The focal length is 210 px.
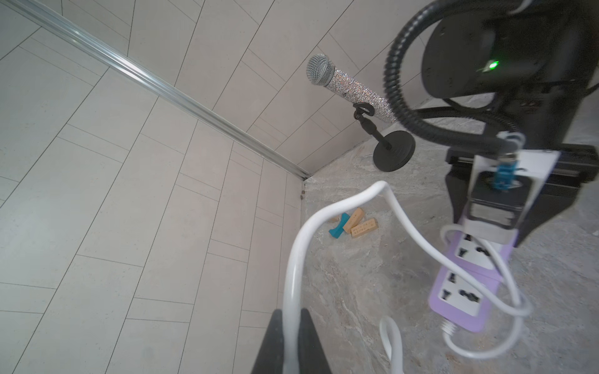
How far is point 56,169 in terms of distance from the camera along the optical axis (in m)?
0.42

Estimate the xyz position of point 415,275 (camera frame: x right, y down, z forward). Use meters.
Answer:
(0.265, 0.159, 0.447)

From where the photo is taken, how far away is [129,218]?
47.2 cm

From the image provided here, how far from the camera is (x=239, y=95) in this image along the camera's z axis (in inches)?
26.06

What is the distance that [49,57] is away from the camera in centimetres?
48.2

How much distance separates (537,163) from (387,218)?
40.1cm

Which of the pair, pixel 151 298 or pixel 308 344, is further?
pixel 151 298

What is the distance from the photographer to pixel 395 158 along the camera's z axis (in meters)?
0.57

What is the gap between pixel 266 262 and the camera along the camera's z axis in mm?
666

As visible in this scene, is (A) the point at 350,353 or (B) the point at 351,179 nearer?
(A) the point at 350,353

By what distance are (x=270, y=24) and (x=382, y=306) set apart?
2.214 feet

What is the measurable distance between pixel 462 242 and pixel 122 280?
591 millimetres

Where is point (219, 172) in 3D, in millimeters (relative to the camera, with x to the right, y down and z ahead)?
(-225, -69, 655)

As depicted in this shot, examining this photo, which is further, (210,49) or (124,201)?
(210,49)

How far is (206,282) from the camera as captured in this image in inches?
21.10

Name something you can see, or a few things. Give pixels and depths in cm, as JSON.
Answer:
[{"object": "microphone", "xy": [356, 89], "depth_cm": 43.2}]

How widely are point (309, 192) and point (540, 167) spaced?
694 millimetres

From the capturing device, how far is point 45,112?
17.42 inches
